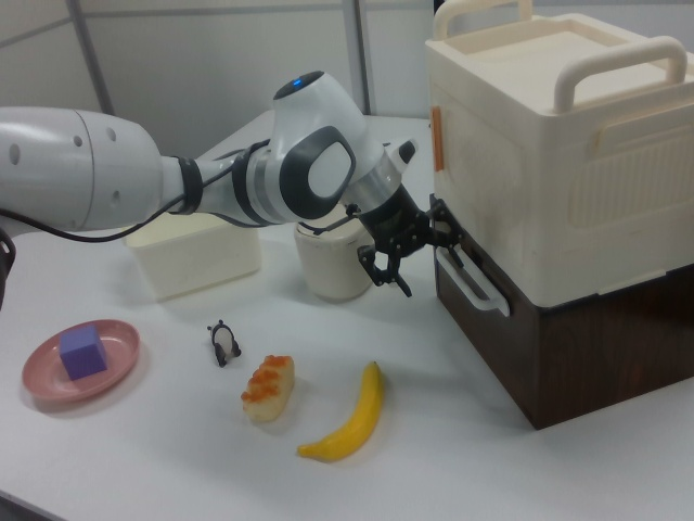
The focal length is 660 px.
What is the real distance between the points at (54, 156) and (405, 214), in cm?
44.7
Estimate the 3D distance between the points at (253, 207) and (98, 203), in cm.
23.2
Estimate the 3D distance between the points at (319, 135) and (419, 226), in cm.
21.7
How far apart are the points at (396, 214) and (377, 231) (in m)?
0.035
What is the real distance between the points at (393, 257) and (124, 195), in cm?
42.2
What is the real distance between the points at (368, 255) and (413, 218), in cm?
9.0
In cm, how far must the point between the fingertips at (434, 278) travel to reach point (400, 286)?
5.3
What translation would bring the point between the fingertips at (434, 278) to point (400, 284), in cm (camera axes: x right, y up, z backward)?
-5.0, -0.9, 1.4
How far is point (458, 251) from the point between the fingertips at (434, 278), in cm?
5.7
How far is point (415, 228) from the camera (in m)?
0.891
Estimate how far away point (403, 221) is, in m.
0.856
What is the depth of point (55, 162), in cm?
53.6
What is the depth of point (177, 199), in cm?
74.0
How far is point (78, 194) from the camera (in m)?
0.553
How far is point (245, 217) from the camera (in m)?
0.801
